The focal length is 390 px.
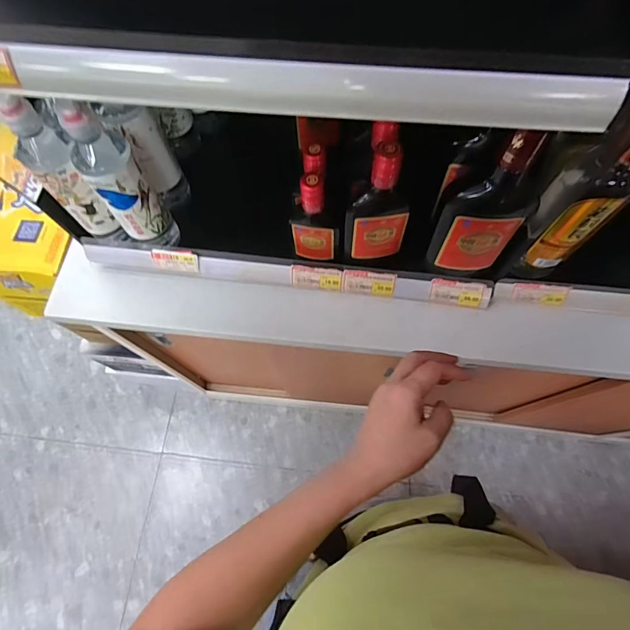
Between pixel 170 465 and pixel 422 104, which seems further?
pixel 170 465

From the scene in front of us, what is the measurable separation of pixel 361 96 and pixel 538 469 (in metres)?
1.283

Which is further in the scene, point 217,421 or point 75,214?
point 217,421

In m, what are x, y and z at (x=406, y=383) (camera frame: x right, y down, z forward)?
(0.081, 0.060, 0.347)

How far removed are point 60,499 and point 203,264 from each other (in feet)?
3.748

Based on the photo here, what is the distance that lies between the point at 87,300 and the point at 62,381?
100.3 centimetres

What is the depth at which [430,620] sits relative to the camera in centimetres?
19.4

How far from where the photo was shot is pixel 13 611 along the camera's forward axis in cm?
113.7

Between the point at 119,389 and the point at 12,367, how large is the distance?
0.437 meters

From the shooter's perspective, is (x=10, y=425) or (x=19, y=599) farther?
(x=10, y=425)

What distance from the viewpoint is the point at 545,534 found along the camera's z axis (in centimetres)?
117.3

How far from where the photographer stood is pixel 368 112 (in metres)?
0.297

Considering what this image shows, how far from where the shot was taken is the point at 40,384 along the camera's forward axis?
139.0 centimetres

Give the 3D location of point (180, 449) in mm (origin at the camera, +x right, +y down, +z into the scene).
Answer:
(-438, 440, 1281)

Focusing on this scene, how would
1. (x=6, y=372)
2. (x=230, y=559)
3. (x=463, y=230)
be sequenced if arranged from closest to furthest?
1. (x=230, y=559)
2. (x=463, y=230)
3. (x=6, y=372)

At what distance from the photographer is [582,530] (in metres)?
1.164

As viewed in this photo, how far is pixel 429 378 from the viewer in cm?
34.7

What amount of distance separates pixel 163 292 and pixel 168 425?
2.842ft

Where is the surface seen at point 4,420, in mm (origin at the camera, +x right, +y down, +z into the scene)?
(-1074, 365, 1358)

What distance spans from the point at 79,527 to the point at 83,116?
4.153 feet

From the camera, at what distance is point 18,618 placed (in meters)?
1.129

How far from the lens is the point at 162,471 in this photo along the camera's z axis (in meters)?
1.255

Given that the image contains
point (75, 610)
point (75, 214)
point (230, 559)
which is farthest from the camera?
point (75, 610)
